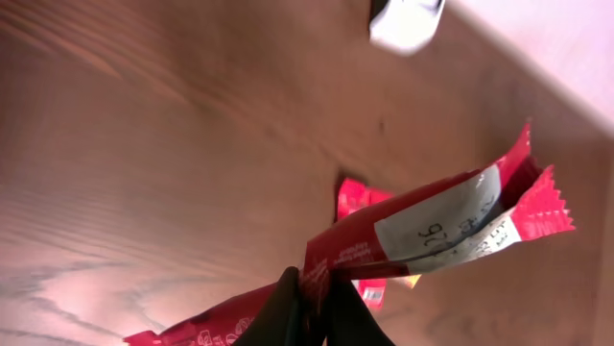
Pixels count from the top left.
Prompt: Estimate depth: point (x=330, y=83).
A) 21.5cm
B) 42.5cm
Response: B

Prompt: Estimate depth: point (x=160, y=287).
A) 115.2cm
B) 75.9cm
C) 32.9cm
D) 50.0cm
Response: C

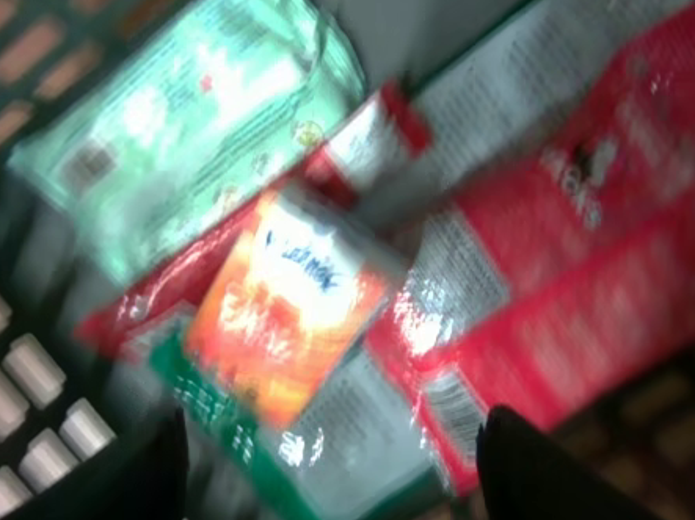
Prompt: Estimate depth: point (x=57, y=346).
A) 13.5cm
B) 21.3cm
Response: B

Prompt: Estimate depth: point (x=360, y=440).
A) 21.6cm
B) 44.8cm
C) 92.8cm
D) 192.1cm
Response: A

